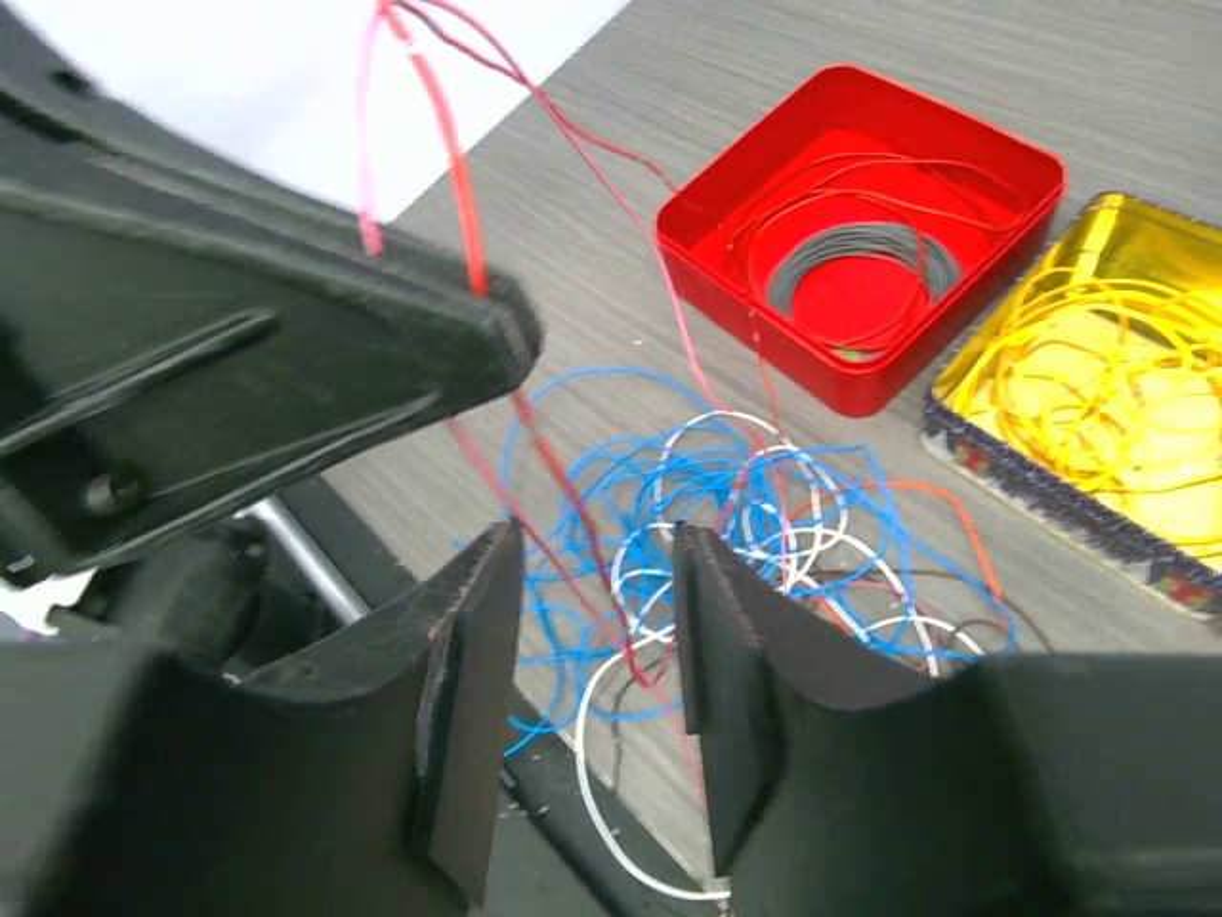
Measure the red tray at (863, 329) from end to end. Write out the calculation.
Actual size ~ 19.4 cm
Endpoints: (743, 338), (965, 115)
Size in pixels = sqrt((965 - 743)**2 + (338 - 115)**2) = 315 px
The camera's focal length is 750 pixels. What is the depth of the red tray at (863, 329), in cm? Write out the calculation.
Distance = focal length * actual size / size in pixels = 750 * 19.4 / 315 = 46.2 cm
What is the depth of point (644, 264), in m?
0.55
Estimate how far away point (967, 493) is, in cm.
41.4
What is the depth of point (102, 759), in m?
0.03
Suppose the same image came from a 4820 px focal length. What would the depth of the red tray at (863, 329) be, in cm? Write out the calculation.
Distance = focal length * actual size / size in pixels = 4820 * 19.4 / 315 = 296.9 cm
